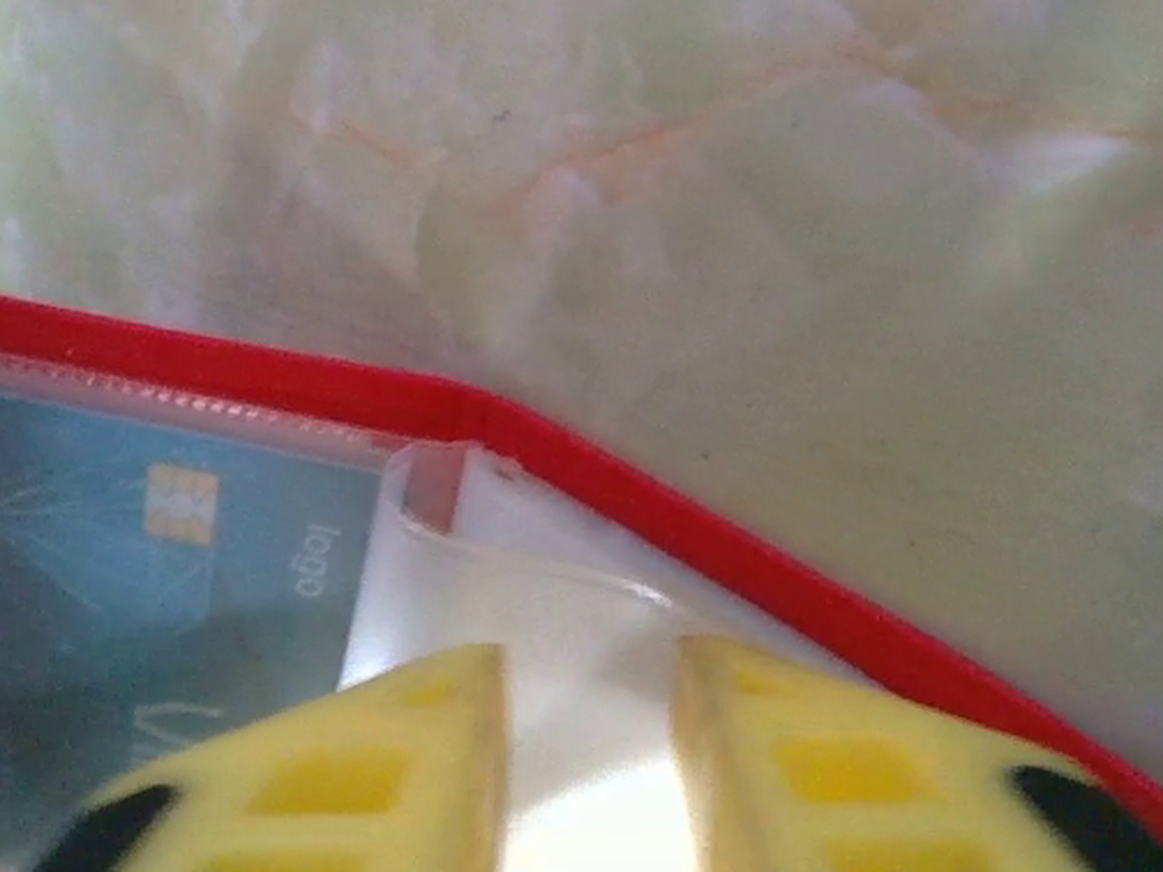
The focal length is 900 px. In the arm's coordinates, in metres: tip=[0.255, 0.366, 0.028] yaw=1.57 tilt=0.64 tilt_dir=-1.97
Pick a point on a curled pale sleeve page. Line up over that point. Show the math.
Curled pale sleeve page: at (571, 594)
Where the gripper would land: (595, 681)
Offset right in the picture ≈ -0.003 m
Offset up in the picture ≈ 0.009 m
Picture right, in the arm's axes = (cos(yaw), sin(yaw)) = (cos(1.57), sin(1.57)) = (0.001, 1.000)
Picture up, in the arm's axes = (-sin(yaw), cos(yaw)) = (-1.000, 0.001)
Move = offset right * picture right + offset up * picture up = -0.003 * (0.001, 1.000) + 0.009 * (-1.000, 0.001) = (-0.009, -0.003) m
New position = tip + move = (0.255, 0.366) + (-0.009, -0.003) = (0.246, 0.363) m
Distance to move = sqrt((-0.009)^2 + (-0.003)^2) = 0.009 m
Lined up before moving (within 0.02 m)? 0.009 < 0.02, so yes
